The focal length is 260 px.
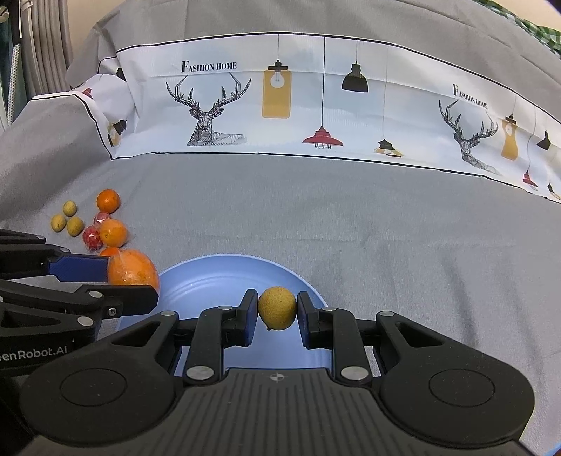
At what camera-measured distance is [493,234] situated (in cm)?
32.5

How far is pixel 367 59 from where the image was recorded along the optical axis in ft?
1.47

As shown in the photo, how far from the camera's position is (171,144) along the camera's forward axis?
20.01 inches

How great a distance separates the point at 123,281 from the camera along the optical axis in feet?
0.48

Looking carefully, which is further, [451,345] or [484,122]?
[484,122]

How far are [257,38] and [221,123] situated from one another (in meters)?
0.22

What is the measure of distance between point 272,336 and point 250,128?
0.45m

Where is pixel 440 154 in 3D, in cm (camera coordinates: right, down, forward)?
(37.2, -18.7, 49.7)

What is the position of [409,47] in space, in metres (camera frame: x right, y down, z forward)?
(0.288, -0.417, 0.414)

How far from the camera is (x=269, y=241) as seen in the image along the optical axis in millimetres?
320

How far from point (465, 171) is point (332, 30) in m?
0.42

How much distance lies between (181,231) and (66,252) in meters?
0.20

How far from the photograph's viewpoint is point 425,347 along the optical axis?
0.204 feet

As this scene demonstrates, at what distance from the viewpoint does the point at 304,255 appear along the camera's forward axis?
30.3cm

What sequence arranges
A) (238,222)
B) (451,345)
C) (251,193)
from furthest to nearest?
(251,193) > (238,222) > (451,345)

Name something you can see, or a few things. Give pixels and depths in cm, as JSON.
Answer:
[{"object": "orange", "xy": [133, 268], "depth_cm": 15.3}, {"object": "small yellow fruit", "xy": [277, 308], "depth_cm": 12.4}]

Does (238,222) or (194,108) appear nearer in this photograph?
(238,222)

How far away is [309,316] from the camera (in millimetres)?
104
